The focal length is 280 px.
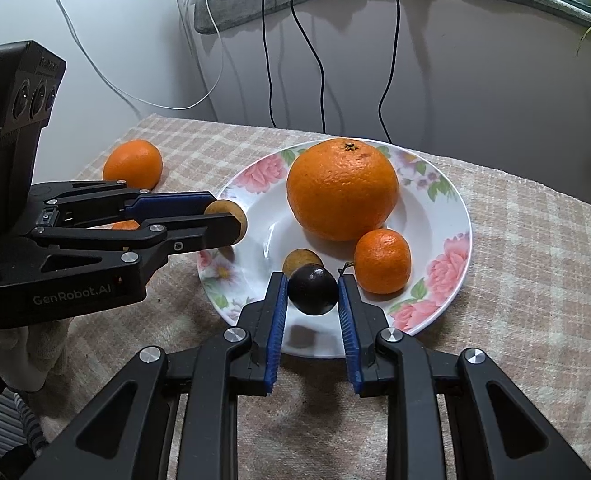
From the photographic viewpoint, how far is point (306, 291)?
11.8 centimetres

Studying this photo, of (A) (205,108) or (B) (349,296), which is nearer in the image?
(B) (349,296)

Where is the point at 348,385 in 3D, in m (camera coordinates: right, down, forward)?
(0.028, 0.082, 0.138)

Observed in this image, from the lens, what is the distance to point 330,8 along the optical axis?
31.4cm

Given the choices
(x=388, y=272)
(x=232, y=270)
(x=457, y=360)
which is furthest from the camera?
(x=232, y=270)

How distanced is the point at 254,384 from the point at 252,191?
0.553 ft

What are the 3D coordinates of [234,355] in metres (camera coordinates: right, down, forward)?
(-0.018, 0.034, 0.077)

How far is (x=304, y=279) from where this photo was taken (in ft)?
0.393

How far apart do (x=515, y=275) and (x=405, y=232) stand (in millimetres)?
92

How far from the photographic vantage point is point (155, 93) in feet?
1.556

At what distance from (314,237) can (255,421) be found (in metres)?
0.131

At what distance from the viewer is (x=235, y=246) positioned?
0.624ft

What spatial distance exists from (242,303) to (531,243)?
0.715 ft

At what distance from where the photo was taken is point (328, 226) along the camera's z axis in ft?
0.551

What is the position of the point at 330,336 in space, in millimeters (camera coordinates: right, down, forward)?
(17, 49, 134)

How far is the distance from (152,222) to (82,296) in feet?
0.182

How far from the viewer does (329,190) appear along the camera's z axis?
15.8 centimetres

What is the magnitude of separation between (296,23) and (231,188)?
354mm

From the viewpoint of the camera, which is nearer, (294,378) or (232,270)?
(294,378)

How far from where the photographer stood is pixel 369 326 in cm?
8.9

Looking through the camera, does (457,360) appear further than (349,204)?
No

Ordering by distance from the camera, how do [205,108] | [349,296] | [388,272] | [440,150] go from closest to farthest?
[349,296] → [388,272] → [440,150] → [205,108]

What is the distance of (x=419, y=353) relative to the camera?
0.234ft
